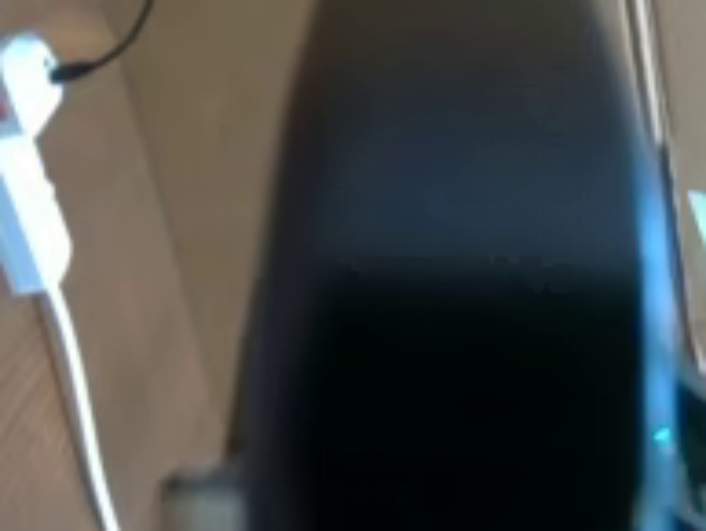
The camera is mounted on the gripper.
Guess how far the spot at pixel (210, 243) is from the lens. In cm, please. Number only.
107.7
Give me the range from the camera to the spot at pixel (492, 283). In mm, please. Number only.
49
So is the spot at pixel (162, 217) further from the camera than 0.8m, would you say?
yes
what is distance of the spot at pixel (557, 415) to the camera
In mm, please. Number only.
49
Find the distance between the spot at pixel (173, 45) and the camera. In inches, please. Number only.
40.1
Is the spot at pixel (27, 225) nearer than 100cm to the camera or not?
yes
